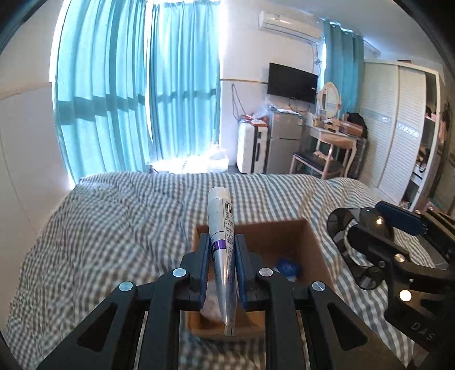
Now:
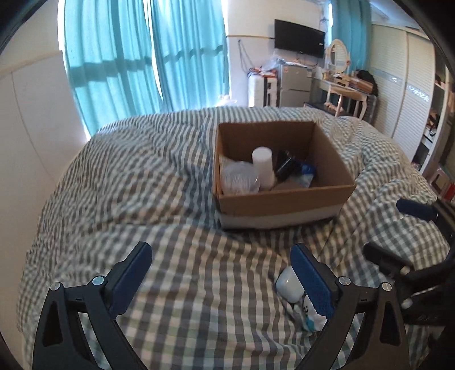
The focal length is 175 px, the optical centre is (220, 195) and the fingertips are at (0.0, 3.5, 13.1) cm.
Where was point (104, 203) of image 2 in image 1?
[81, 299]
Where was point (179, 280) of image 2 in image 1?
out of view
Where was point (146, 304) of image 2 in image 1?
out of view
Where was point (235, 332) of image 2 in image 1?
out of view
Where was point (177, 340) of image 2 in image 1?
out of view
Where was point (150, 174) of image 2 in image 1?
[124, 277]
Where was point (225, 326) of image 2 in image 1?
out of view
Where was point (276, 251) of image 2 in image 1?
[250, 356]
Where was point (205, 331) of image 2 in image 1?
out of view
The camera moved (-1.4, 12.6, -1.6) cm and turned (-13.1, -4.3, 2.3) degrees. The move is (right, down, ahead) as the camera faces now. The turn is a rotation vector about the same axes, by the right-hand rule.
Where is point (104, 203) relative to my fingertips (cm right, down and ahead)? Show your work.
Same point in image 1: (81, 299)
Lens distortion: too large to triangulate
Depth by eye ≈ 25.8 cm
Right of the camera ≈ -20.4 cm
Down from the camera ≈ 1.5 cm
From the fingertips = (right, down, depth) − fingertips = (-20.4, 1.5, 25.8) − (0.0, 3.5, 13.1) = (-20.4, -2.0, 12.7) cm
If I closed now, would that point be between the fingertips? no
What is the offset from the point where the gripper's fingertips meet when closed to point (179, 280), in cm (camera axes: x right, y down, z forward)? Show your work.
Same point in image 1: out of view, so can't triangulate
Depth by eye ≈ 16.4 cm
Right of the camera ≈ -4.3 cm
Down from the camera ≈ 8.9 cm
From the fingertips = (right, down, depth) − fingertips = (-4.3, 8.9, 16.4) − (0.0, 3.5, 13.1) = (-4.3, 5.4, 3.3) cm
If I closed now, would that point be between the fingertips? no
